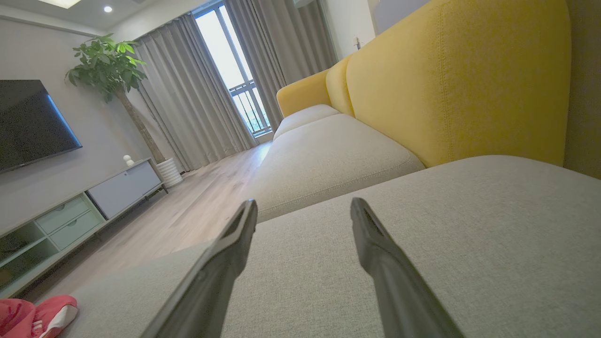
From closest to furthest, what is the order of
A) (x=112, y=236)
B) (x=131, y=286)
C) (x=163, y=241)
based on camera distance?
(x=131, y=286), (x=163, y=241), (x=112, y=236)

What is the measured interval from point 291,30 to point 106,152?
2864 mm

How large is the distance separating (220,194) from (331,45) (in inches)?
104.67

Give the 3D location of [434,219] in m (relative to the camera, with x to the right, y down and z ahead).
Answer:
(0.179, 0.042, 0.309)

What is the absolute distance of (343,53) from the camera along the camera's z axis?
108.45 inches

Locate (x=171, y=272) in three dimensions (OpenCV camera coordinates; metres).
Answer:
(-0.242, 0.158, 0.426)

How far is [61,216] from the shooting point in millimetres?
1742

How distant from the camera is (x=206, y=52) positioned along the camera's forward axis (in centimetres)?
332.5

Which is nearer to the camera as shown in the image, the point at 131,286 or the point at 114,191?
the point at 131,286

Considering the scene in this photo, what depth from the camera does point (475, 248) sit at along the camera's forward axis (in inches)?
9.77

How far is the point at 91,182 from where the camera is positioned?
2.410 m

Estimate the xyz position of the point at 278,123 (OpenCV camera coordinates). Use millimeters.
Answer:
(-365, -1035, 3684)

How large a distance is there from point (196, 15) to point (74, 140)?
2.333m

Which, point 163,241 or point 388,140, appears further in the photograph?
point 163,241

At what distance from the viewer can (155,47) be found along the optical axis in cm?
329.5

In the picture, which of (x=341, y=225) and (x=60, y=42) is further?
(x=60, y=42)

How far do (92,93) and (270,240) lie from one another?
3.644 m

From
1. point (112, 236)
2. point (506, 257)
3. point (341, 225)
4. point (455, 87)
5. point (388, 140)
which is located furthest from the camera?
point (112, 236)

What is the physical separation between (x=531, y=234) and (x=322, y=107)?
2100mm

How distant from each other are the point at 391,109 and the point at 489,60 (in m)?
0.335

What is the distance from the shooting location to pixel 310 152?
0.884 meters

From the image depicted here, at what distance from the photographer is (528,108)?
0.491m

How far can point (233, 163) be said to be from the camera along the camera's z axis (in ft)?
10.600
